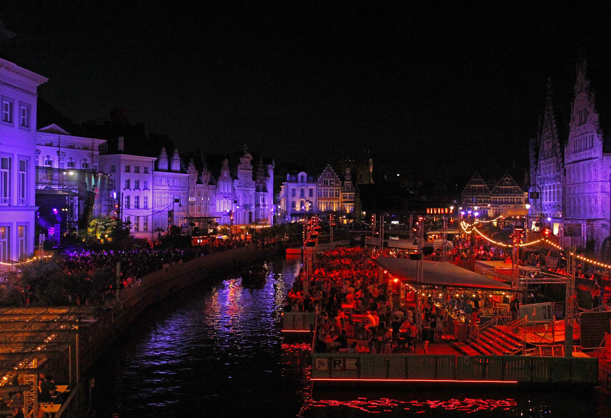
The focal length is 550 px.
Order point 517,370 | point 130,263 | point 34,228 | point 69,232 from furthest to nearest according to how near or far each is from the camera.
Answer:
point 69,232, point 130,263, point 34,228, point 517,370

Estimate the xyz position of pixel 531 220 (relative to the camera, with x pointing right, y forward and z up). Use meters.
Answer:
(23.30, 56.94, -1.23)

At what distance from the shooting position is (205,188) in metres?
74.0

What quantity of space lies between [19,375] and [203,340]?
1312cm

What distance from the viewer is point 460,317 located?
22.4 m

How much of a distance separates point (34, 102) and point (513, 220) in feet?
172

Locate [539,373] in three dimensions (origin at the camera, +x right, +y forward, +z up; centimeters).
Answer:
(721, 1702, -506)

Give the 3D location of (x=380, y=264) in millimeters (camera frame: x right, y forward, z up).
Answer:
(3756, 27688, -2799)

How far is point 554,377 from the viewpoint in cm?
1702

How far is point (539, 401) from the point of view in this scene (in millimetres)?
16406

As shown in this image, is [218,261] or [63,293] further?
[218,261]

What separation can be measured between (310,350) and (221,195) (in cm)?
5832

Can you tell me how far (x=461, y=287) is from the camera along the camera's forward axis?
20.2 meters

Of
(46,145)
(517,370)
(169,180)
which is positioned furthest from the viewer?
(169,180)

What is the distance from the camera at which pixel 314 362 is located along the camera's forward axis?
17.6 metres

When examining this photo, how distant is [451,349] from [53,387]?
12607 millimetres

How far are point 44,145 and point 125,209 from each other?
11663 mm

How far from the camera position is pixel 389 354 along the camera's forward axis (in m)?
17.5

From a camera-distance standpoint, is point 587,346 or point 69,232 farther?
point 69,232

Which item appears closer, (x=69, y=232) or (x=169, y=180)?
(x=69, y=232)

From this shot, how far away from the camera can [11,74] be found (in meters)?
24.4

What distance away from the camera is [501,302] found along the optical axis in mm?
24547

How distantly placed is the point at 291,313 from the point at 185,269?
1699 cm
